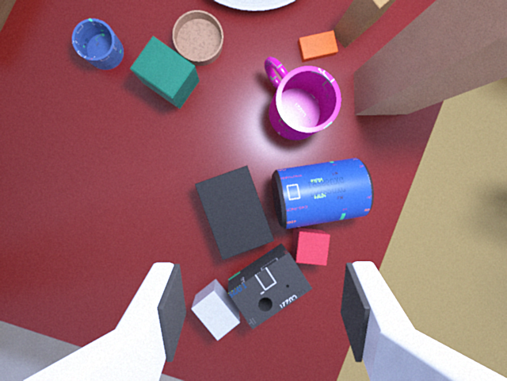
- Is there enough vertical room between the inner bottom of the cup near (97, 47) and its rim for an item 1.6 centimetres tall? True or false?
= True
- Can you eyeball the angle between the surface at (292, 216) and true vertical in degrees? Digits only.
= 58
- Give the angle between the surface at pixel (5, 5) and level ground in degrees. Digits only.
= 90
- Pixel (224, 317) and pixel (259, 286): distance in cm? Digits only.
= 6.0
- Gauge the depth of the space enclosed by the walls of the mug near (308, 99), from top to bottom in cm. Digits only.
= 7.0
